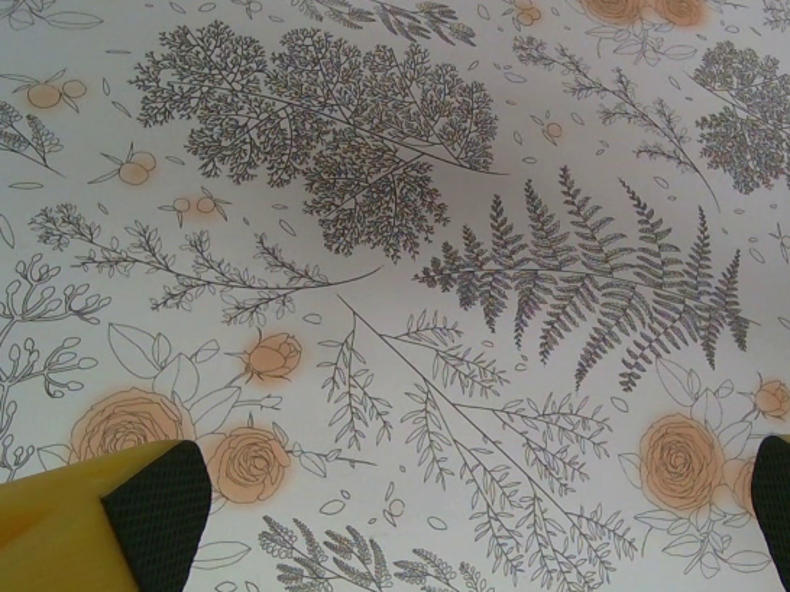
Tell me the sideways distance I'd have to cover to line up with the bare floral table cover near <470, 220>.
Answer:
Left: 1 mm.
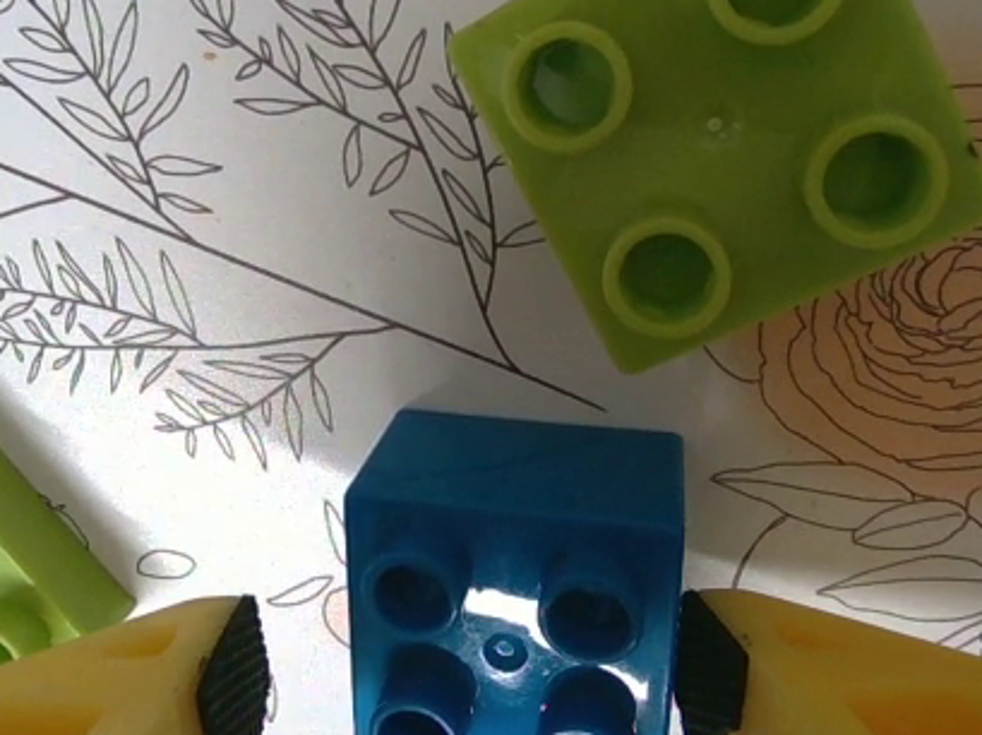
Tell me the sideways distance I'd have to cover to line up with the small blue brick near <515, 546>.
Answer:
Right: 4 mm.
